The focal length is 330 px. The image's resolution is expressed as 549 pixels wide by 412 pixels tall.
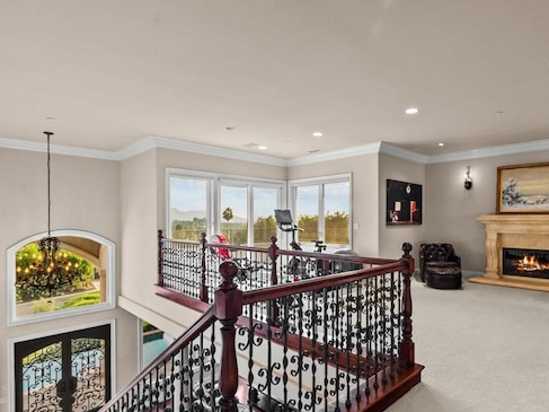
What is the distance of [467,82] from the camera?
135 inches

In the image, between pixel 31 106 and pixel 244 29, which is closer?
pixel 244 29

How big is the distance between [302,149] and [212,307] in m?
5.72

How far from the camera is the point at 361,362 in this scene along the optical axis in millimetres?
2791

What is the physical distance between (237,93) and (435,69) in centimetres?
217

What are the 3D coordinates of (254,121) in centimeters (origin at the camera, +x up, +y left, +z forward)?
(128, 28, 514)

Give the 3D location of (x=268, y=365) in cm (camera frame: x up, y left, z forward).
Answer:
(-92, 3, 190)

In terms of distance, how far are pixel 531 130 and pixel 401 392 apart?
5163 mm

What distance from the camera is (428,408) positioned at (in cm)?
229

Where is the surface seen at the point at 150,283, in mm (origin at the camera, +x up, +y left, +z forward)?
(-1500, 2335, 6571)

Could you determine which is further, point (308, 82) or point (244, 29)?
point (308, 82)

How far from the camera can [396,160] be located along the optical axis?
695 cm

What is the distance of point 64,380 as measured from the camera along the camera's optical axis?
7142 mm

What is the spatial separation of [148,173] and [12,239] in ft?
8.89

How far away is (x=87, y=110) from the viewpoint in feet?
15.6

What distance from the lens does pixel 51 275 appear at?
6865 mm

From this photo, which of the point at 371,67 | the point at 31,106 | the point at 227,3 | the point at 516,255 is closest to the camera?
the point at 227,3

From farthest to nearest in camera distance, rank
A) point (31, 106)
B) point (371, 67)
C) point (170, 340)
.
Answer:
point (170, 340), point (31, 106), point (371, 67)

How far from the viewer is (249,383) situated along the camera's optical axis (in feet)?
6.02

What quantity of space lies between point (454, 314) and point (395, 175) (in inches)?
130

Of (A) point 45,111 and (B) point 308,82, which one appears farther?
(A) point 45,111

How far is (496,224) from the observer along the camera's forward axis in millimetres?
6423

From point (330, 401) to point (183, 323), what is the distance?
11.3ft
